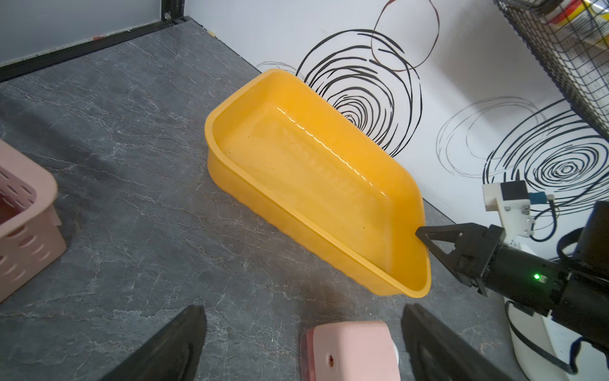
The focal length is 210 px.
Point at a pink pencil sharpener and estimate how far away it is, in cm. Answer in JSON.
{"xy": [347, 351], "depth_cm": 18.0}
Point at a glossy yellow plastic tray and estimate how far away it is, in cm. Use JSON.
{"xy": [295, 162], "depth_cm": 37.0}
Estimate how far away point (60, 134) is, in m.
0.217
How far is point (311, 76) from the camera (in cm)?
48.6
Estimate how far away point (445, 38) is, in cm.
39.6
